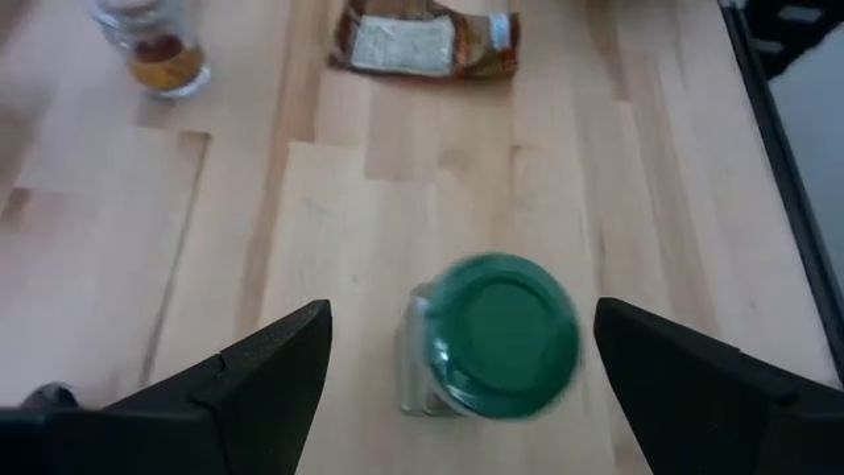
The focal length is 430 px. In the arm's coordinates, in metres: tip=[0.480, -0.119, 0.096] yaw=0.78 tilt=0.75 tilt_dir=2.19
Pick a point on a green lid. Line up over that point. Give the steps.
Green lid: at (508, 337)
Going straight down, the gripper lands at: (462, 318)
Gap right in the picture ≈ 0.011 m
Gap up in the picture ≈ -0.004 m
Picture right, in the arm's axes = (cos(yaw), sin(yaw)) = (cos(0.78), sin(0.78)) = (0.711, 0.703)
Picture up, in the arm's axes = (-sin(yaw), cos(yaw)) = (-0.703, 0.711)
Move = gap right × picture right + gap up × picture up = 0.011 × (0.711, 0.703) + (-0.004) × (-0.703, 0.711) = (0.011, 0.005) m
Target = tip + move = (0.480, -0.119) + (0.011, 0.005) = (0.491, -0.114) m
Distance to move = √(0.011² + 0.005²) = 0.012 m
Lined up before moving (within 0.02 m)? 0.012 < 0.02, so yes
